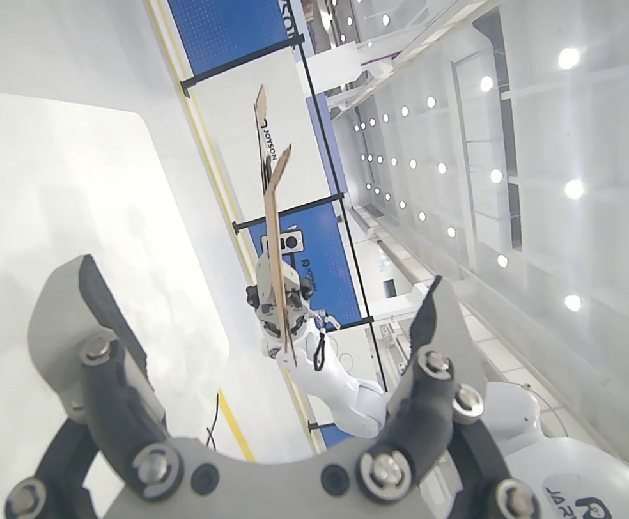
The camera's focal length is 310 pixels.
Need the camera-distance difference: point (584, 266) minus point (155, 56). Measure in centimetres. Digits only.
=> 193
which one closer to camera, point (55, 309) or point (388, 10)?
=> point (55, 309)
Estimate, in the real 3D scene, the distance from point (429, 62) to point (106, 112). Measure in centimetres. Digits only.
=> 657
